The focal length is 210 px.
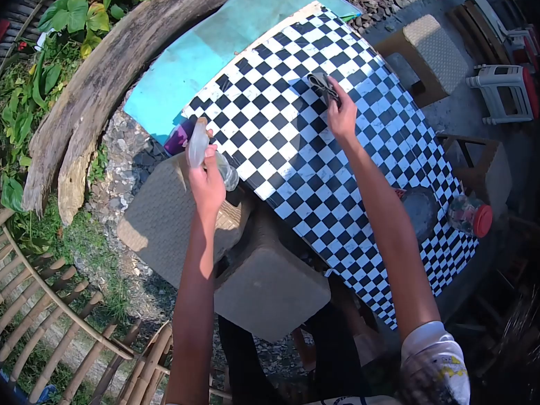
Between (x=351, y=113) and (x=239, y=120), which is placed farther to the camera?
(x=239, y=120)

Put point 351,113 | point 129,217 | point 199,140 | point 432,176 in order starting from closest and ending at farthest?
point 199,140
point 351,113
point 129,217
point 432,176

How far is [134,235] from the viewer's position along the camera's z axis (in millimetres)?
492

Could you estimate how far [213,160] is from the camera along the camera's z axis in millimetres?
362

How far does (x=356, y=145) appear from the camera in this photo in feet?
1.324

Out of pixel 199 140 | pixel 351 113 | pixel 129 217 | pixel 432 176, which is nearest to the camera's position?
pixel 199 140

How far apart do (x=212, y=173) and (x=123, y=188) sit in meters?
0.835

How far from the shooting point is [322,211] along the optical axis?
0.595m

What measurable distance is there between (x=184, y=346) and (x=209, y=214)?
0.240m

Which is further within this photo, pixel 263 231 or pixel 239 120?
pixel 263 231

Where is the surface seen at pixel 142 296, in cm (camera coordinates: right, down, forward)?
(-82.4, 61.3, 109.5)

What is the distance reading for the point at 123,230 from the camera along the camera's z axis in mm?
481

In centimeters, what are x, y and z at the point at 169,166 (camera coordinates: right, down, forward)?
(-24.0, -8.5, 46.6)

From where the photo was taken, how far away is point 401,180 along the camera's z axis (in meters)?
0.584

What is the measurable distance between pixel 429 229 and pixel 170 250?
706mm

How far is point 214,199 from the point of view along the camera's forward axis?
378 mm

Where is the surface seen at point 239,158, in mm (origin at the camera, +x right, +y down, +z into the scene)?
(-82, -118, 558)

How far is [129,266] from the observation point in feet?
3.375

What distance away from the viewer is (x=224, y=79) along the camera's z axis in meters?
0.517

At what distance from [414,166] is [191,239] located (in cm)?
67.8

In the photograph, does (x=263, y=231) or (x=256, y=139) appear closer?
(x=256, y=139)

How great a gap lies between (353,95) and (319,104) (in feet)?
0.375

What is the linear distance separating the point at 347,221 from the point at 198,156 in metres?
0.459
